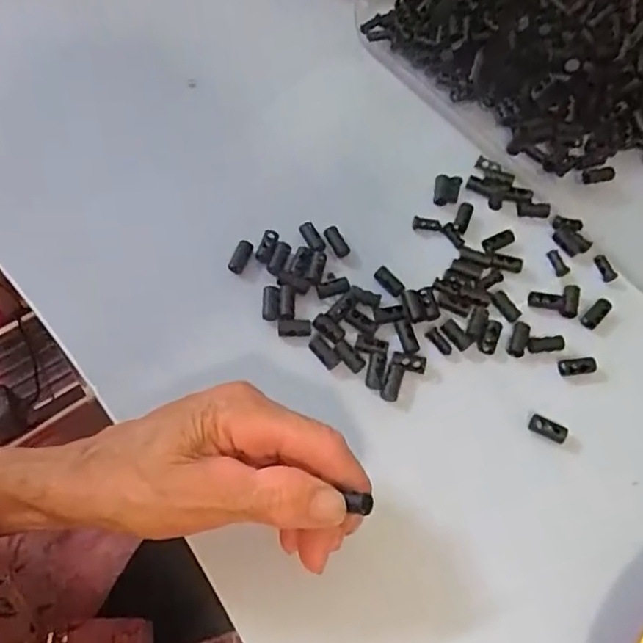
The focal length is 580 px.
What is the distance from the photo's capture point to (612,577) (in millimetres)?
276

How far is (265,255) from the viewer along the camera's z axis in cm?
33.1

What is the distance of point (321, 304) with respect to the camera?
323 millimetres

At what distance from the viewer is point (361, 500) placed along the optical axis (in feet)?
0.743

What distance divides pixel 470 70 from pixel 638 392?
0.731ft

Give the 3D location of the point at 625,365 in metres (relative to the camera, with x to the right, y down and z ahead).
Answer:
(0.165, 0.024, 0.317)

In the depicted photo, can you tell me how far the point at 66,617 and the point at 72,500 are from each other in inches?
6.56

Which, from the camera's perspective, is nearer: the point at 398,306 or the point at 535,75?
the point at 398,306

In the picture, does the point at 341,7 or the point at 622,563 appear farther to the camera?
the point at 341,7

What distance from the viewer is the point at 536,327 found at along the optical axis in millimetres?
322

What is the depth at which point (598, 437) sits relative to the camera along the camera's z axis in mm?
301

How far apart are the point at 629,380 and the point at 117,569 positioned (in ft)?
1.102

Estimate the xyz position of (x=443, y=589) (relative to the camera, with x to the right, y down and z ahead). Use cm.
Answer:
(5.7, 12.5, 27.2)

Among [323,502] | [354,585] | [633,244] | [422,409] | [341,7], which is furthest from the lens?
[341,7]

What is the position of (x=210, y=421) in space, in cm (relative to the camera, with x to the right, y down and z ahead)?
(-4.4, 4.0, 23.2)

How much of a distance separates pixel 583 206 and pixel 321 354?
0.188 meters

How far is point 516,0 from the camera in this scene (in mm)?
376

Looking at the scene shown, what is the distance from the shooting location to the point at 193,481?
219 millimetres

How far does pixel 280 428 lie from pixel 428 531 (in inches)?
3.99

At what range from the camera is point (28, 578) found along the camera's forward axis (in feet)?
1.184

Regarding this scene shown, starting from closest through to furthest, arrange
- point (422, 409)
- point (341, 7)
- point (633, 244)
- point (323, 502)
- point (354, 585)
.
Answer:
point (323, 502), point (354, 585), point (422, 409), point (633, 244), point (341, 7)

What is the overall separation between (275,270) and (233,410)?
11.3 cm

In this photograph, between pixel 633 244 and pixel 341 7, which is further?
pixel 341 7
